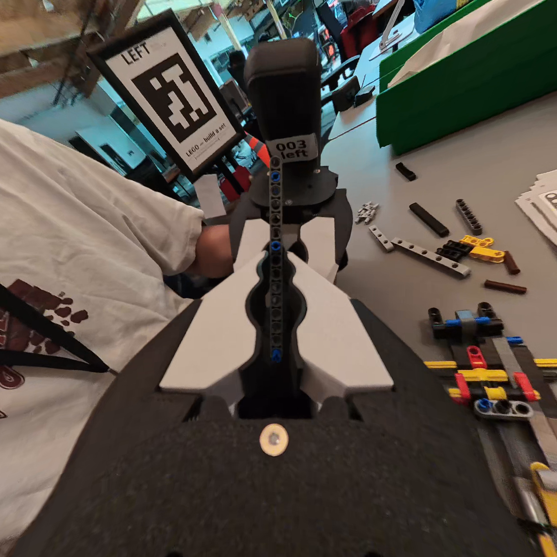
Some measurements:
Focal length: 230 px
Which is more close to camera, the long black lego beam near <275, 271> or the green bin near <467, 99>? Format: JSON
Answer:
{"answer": "long black lego beam"}
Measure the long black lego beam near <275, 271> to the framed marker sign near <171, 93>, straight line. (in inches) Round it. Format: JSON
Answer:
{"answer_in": 28}
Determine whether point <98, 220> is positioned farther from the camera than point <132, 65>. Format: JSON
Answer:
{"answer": false}
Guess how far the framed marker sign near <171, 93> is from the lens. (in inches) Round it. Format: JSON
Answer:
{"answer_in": 23}
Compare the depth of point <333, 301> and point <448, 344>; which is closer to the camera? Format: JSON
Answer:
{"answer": "point <333, 301>"}
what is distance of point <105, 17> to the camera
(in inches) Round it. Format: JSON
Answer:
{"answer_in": 157}
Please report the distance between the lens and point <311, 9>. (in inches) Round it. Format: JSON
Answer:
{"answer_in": 171}
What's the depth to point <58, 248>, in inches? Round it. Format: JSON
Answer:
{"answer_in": 10}
